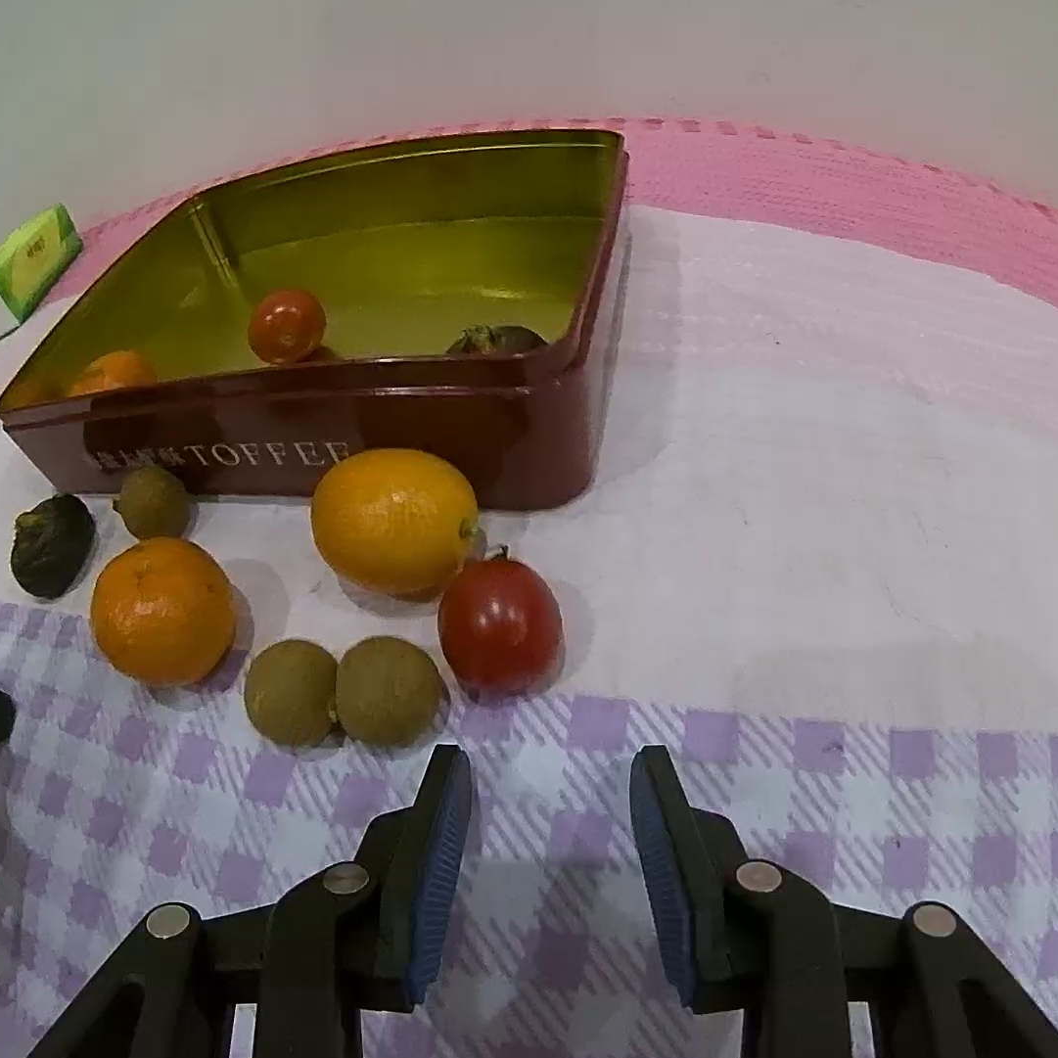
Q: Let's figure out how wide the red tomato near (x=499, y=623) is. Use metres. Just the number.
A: 0.026
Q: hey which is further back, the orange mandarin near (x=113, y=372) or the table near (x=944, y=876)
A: orange mandarin
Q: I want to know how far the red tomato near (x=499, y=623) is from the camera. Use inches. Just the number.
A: 4.8
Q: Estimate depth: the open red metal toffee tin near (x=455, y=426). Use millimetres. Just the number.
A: 136
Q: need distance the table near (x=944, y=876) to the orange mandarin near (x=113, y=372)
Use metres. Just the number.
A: 0.311
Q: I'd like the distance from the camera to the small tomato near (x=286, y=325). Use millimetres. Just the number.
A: 186
